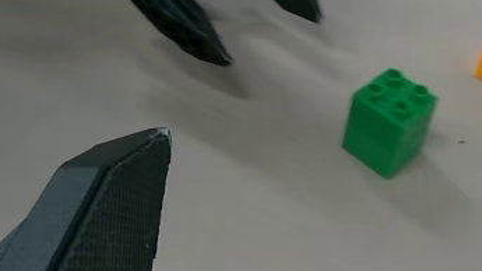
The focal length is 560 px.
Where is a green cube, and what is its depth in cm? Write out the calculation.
Location: (390, 116)
Opposite edges: (360, 159), (414, 84)
Size in the image = sqrt((414 - 360)**2 + (159 - 84)**2) = 92 px
True size ~ 4.5 cm
Distance from the camera = focal length * true size / size in the image = 560 * 4.5 / 92 = 27.4 cm
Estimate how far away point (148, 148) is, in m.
0.087
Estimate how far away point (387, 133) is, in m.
0.253
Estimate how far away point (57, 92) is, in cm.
28.7
